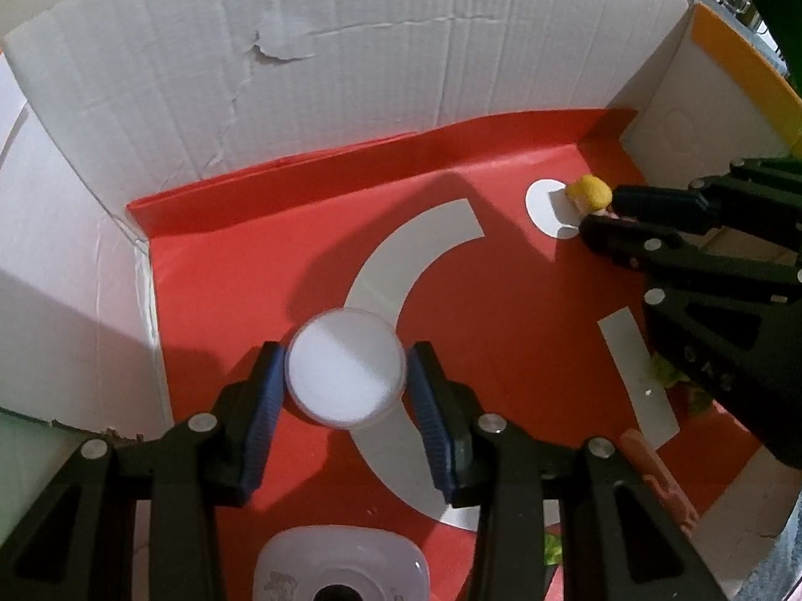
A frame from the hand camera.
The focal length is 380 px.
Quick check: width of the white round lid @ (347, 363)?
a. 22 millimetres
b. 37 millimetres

b.

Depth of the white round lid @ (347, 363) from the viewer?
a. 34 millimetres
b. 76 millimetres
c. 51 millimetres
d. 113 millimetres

d.

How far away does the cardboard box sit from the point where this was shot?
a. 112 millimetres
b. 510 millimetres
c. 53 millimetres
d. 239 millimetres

a.

